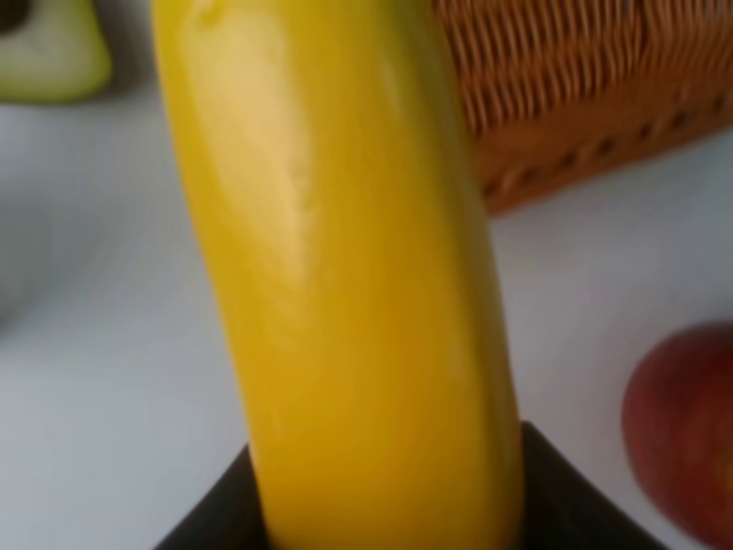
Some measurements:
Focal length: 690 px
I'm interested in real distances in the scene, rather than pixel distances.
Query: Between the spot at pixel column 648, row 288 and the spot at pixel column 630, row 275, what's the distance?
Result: 0.4 inches
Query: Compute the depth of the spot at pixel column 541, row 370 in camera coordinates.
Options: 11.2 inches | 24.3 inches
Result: 11.2 inches
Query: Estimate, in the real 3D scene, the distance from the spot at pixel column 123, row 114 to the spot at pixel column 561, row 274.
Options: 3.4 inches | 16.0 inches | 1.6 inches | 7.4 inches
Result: 7.4 inches
